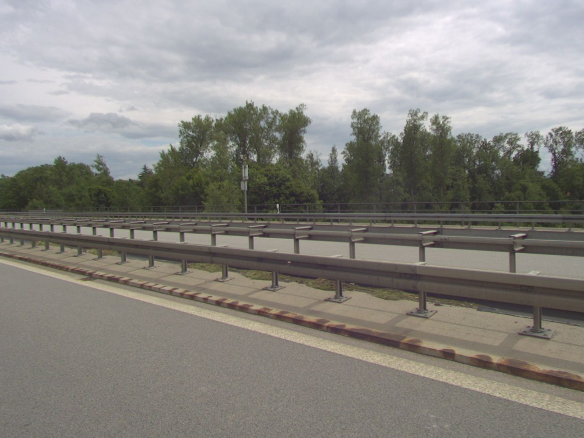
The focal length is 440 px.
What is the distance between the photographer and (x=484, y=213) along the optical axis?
1849cm

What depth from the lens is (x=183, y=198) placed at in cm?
7511

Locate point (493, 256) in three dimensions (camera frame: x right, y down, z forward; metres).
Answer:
(4.17, 0.75, 8.98)

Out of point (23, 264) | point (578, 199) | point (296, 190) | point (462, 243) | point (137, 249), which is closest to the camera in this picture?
point (462, 243)

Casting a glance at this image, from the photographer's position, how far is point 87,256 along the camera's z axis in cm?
1223

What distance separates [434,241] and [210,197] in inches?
2649

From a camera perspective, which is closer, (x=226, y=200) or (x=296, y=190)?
(x=226, y=200)

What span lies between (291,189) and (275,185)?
3.85 meters

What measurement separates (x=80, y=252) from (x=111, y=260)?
7.40 feet

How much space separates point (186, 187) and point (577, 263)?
72.0 metres

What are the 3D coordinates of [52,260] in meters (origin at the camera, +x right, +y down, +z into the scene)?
(-6.36, 1.06, 12.26)

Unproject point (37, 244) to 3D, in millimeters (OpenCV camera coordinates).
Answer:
(-8886, 854, 16130)

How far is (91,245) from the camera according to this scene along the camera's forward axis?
11.3 m

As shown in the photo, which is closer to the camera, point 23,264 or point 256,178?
point 23,264

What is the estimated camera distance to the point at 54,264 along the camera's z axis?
1173 centimetres

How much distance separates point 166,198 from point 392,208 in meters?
58.4

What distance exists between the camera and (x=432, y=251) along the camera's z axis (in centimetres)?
1013

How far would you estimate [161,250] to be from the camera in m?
8.85

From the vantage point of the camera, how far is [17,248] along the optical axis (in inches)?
611

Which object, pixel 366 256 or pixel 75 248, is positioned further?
pixel 75 248

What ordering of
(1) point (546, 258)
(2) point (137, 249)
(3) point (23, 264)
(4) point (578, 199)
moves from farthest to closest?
(4) point (578, 199) > (3) point (23, 264) > (2) point (137, 249) > (1) point (546, 258)

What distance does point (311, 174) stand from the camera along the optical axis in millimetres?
79352

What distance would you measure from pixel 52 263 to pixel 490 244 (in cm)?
1058
